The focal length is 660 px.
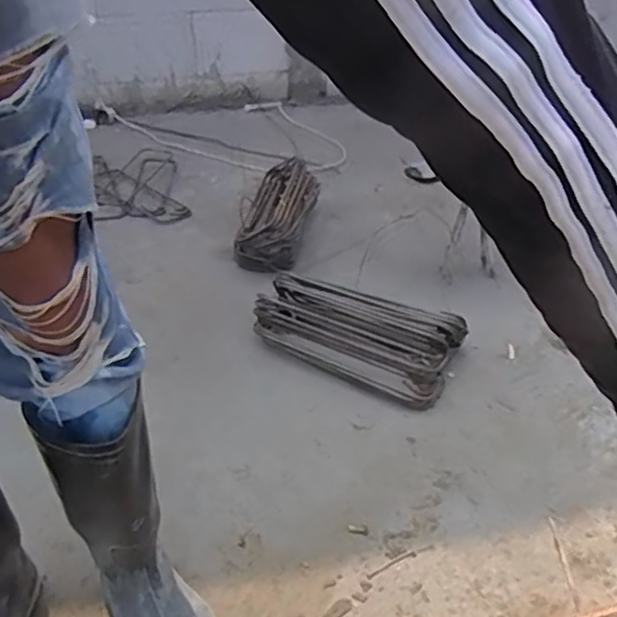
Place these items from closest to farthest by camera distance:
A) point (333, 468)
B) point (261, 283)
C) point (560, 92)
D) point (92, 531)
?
1. point (560, 92)
2. point (92, 531)
3. point (333, 468)
4. point (261, 283)

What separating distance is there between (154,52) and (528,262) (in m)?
2.375

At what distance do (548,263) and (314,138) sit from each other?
2.177 metres

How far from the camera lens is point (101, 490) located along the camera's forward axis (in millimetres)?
661

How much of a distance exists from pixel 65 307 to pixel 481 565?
0.678 meters

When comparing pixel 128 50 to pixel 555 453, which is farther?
pixel 128 50

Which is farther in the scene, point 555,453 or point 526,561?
point 555,453

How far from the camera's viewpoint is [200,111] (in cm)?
246.0

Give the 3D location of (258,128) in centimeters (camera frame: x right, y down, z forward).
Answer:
(-18.4, -66.3, 242.5)

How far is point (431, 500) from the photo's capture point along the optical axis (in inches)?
39.68

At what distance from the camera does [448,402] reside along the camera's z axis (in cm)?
118.4

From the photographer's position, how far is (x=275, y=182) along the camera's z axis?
175.7 cm

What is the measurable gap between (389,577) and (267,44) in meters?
2.082

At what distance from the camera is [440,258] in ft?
5.103

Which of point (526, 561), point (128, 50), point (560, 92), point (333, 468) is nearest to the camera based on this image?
point (560, 92)

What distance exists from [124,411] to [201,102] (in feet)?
6.678

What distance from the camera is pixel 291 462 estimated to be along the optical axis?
106.9 cm

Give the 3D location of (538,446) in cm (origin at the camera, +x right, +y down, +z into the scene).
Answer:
(39.1, 23.5, 112.1)

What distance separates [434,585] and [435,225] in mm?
870

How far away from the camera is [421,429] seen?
1128 mm

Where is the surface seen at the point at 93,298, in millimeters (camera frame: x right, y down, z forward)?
(-185, -8, 569)

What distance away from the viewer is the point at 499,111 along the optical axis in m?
0.226

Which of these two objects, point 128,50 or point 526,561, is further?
point 128,50
